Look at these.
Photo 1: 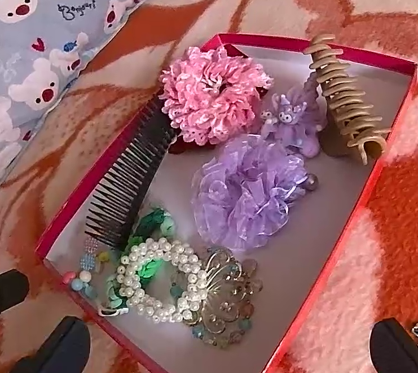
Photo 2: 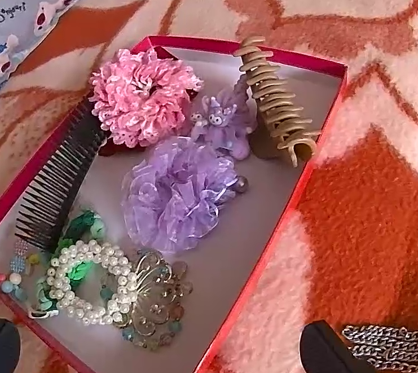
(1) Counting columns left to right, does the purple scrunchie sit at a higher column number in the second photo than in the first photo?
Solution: no
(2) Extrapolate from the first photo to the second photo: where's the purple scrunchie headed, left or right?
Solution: left
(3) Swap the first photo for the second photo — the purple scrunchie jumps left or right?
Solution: left
